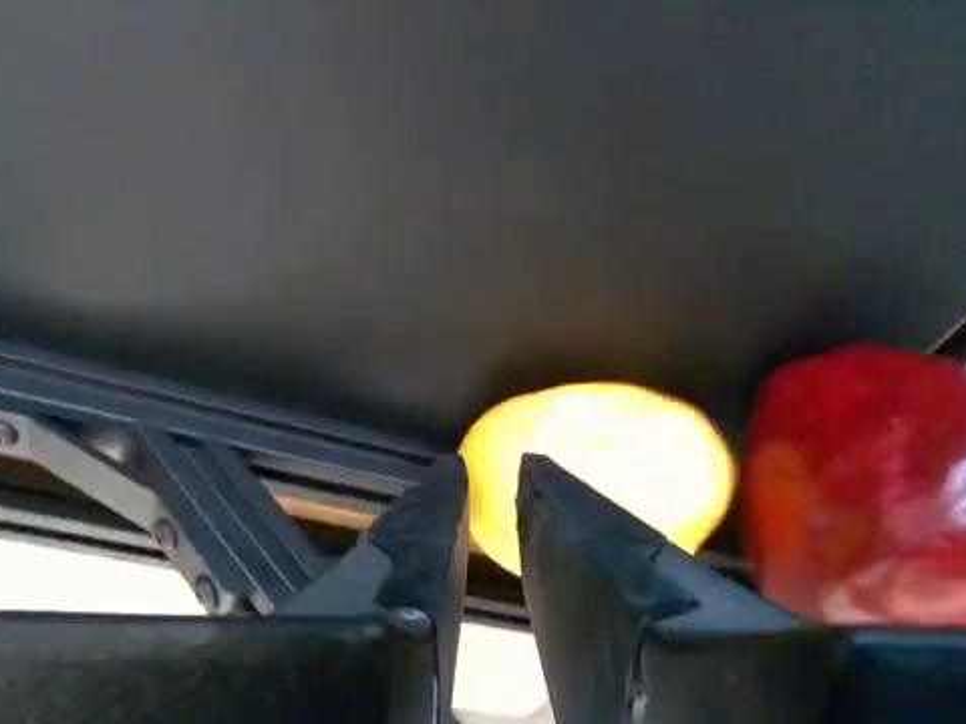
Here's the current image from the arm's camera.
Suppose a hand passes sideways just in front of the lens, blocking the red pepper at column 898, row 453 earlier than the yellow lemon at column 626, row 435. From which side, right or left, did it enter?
right

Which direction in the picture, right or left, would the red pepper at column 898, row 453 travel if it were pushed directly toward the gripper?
left

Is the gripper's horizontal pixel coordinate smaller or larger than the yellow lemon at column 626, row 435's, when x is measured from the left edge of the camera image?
smaller

